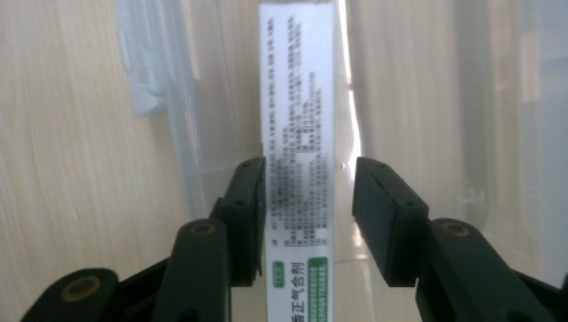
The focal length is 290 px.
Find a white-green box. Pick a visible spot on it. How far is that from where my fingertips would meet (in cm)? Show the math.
Where the fingertips would meet: pixel (306, 177), depth ≈ 11.2 cm
White-green box: pixel (299, 134), depth ≈ 10.9 cm
Ahead = object depth − fingertip depth = 10.9 − 11.2 = -0.3 cm
Right of the fingertips ≈ -0.3 cm
Down from the fingertips ≈ -1.6 cm
Distance = √(ahead² + right² + down²) = √((-0.3)² + (-0.3)² + (-1.6)²) = 1.7 cm
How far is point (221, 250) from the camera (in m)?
0.06
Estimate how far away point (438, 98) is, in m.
0.20
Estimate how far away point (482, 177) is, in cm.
20.9
